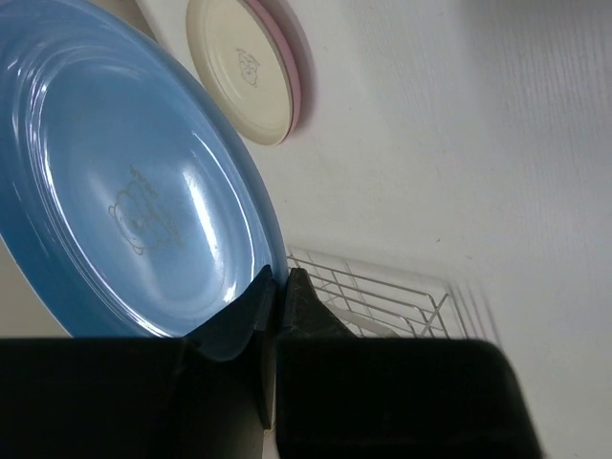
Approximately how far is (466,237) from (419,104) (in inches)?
5.76

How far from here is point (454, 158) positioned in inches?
13.49

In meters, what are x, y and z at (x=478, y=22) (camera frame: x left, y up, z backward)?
(-0.127, 0.149, -0.262)

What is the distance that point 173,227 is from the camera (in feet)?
0.568

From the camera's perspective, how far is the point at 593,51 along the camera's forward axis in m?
0.225

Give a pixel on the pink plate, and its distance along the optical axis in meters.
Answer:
[293,78], 0.418 meters

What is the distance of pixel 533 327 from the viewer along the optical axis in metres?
0.391

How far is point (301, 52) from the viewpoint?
0.407 m

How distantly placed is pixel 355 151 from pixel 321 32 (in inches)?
5.17

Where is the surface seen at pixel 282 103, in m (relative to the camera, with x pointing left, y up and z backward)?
(0.021, 0.167, -0.484)

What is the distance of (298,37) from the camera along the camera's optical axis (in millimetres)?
398

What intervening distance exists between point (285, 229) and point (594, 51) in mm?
538

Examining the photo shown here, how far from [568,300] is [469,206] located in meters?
0.122

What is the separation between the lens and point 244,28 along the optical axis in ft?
1.460

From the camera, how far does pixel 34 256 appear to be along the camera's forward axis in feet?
0.721

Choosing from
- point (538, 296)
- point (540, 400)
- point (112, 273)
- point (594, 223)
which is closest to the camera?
point (112, 273)

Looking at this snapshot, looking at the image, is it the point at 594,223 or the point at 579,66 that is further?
the point at 594,223

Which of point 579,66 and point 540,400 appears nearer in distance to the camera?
point 579,66
